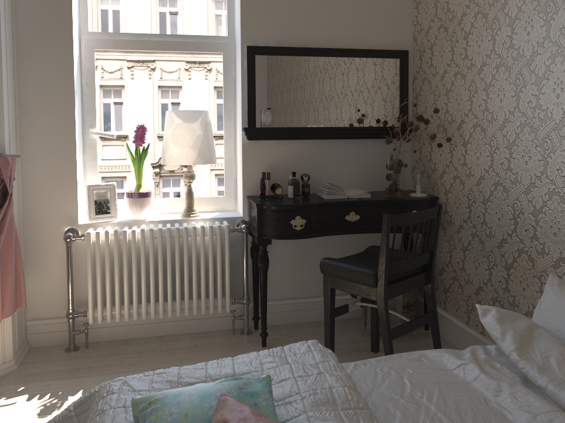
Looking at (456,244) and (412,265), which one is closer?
(412,265)

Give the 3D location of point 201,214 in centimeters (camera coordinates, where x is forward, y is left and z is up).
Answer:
(328, 51, -2)

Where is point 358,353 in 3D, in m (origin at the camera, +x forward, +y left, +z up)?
(2.93, -0.41, -0.77)

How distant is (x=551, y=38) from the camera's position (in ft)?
6.86

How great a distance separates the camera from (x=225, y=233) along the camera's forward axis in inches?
119

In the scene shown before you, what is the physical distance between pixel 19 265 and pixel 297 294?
1.61m

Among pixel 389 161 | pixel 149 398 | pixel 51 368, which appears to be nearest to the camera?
pixel 149 398

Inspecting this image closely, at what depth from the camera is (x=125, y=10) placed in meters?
3.13

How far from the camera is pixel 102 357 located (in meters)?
2.91

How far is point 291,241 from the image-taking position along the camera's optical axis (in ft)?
10.8

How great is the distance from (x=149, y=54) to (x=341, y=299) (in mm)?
1985

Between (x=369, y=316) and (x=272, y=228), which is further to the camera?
(x=369, y=316)

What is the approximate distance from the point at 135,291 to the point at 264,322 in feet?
2.44

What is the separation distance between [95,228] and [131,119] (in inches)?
27.9

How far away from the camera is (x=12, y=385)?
103 inches

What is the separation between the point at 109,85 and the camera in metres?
3.15

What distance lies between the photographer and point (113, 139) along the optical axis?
3.21 metres

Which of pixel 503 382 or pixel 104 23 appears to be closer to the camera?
pixel 503 382

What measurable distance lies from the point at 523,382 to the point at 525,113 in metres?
1.24

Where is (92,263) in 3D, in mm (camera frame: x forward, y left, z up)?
(2944, 1058, -286)

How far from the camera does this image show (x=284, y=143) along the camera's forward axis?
3.19m

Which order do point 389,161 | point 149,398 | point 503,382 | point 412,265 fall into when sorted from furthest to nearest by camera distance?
point 389,161
point 412,265
point 503,382
point 149,398

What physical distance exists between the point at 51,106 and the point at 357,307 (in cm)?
201
